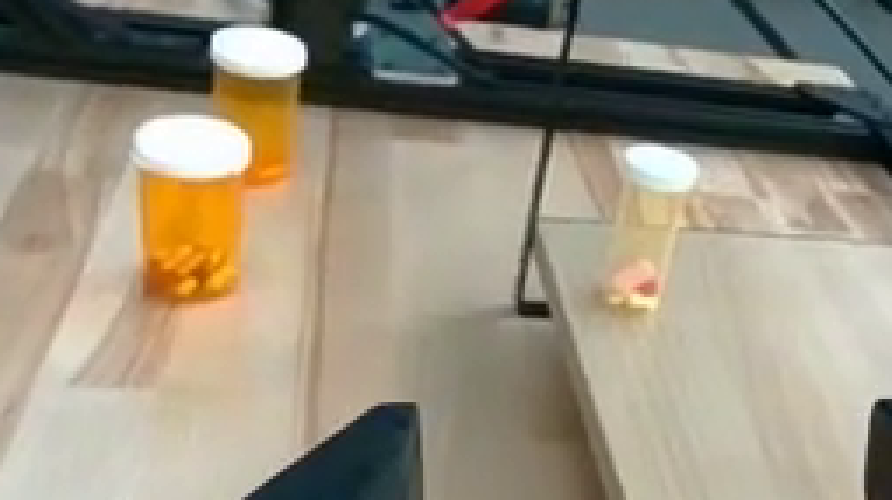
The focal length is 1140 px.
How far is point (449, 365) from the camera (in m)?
0.463
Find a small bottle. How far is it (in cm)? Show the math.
Location: (659, 169)
Edges: (638, 308), (663, 149)
Size in pixels = √((663 − 638)² + (308 − 149)²) = 161 px
Real size ≈ 6.3 cm
Depth = focal length × real size ÷ size in pixels = 1140 × 6.3 ÷ 161 = 44.6 cm
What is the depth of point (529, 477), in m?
0.413
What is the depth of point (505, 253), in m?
0.554
